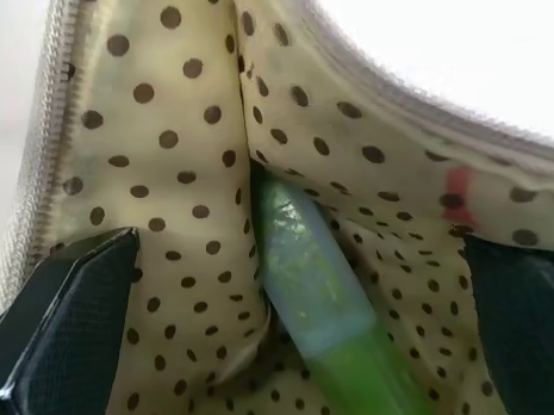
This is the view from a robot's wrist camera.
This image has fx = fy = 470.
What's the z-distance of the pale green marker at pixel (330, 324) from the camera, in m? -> Around 0.111 m
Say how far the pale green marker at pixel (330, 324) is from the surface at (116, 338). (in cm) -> Around 4.8 cm
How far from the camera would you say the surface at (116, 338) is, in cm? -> Around 8.9 cm
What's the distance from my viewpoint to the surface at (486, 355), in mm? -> Around 92 mm
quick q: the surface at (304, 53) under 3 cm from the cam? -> No
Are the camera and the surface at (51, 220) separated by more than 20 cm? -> No
